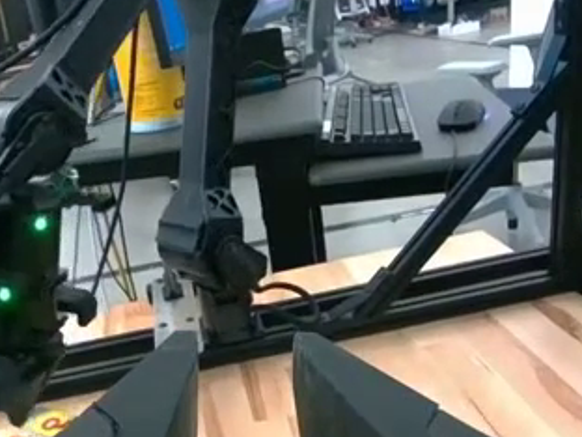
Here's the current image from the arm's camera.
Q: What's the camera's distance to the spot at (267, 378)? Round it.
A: about 59 cm
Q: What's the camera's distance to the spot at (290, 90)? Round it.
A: about 117 cm
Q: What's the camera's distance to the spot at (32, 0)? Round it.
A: about 92 cm
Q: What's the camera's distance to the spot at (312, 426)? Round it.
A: about 9 cm
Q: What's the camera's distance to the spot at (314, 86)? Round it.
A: about 117 cm
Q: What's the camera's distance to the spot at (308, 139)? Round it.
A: about 93 cm
